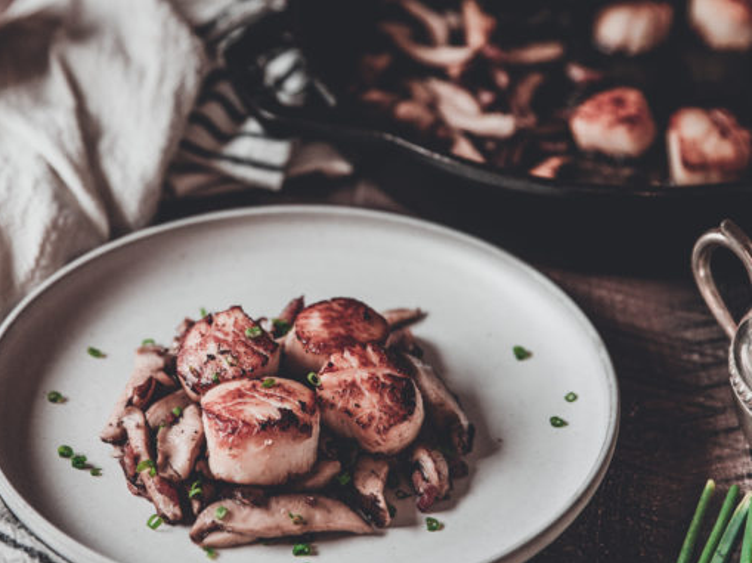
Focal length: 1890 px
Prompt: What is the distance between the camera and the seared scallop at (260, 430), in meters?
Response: ~0.633 m

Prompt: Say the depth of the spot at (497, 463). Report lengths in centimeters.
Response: ~68.1 cm

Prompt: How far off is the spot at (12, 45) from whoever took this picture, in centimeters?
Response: ~86.0 cm

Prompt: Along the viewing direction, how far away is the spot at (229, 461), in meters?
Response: ~0.637 m

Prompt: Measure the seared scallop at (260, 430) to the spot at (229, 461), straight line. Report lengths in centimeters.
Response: ~1.5 cm

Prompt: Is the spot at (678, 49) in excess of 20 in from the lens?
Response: Yep

